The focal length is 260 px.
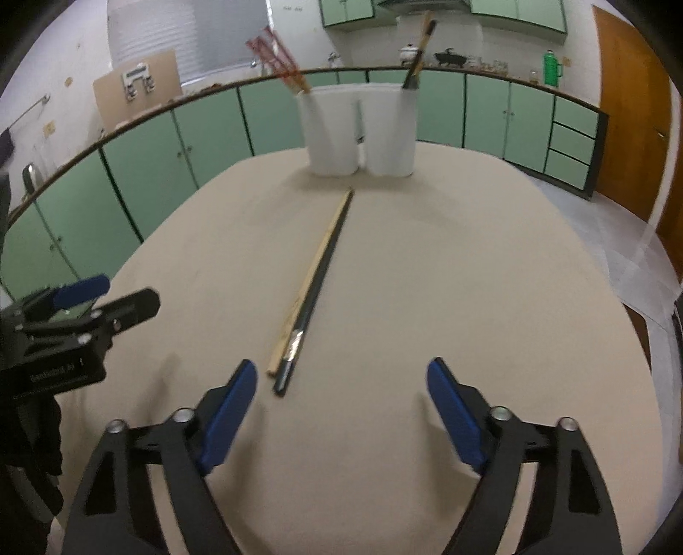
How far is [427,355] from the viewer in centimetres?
13.7

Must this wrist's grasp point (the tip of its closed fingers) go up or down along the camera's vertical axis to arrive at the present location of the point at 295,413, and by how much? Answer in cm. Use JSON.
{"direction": "down", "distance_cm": 2.6}

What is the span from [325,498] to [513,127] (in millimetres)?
2251

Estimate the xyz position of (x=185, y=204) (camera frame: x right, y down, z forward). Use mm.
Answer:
(-252, -139, 350)

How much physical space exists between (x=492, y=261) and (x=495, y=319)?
0.061 meters

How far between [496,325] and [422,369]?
5.9 centimetres

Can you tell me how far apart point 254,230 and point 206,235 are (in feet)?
0.204

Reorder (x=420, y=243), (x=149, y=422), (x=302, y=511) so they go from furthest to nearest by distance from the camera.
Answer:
1. (x=420, y=243)
2. (x=149, y=422)
3. (x=302, y=511)

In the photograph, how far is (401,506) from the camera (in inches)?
3.29

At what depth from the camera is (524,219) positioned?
0.731 feet

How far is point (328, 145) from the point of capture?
11.36 inches

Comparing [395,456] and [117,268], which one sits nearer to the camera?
[395,456]

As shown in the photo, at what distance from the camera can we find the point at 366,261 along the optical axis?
7.75 inches

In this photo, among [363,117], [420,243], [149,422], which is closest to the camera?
[149,422]

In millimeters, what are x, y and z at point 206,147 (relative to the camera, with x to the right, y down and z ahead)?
(-762, -811, 1171)

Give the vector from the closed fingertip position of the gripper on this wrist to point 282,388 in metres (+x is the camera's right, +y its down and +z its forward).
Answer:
(-0.032, 0.014, -0.001)

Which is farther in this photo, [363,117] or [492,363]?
[363,117]

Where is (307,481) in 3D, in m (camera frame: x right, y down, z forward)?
(-0.016, 0.087, 0.097)

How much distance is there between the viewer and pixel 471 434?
6.5cm

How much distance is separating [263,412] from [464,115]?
2.297m

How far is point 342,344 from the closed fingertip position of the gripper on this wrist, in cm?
2.0

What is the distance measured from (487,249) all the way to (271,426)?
20.4cm

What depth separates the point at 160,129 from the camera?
35.63 inches

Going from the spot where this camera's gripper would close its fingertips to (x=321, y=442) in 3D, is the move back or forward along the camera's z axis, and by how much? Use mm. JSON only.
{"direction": "back", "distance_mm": 19}

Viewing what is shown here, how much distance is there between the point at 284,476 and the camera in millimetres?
98

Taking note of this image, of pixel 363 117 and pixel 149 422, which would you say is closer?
pixel 149 422

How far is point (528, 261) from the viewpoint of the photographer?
179 mm
